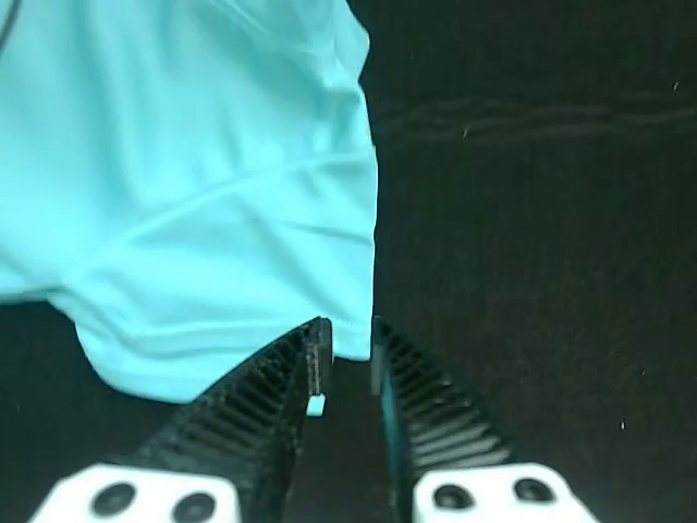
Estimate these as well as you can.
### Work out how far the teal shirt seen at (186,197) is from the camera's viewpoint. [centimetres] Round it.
21 centimetres.

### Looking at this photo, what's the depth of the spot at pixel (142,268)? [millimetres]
I'd estimate 215 millimetres.

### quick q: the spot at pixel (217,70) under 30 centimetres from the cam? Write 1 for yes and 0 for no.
1

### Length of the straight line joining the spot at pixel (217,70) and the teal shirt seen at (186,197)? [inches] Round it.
My estimate is 2 inches.

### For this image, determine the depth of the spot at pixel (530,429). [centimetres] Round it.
I'd say 25 centimetres.

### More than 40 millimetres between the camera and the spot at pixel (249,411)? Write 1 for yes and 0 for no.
1

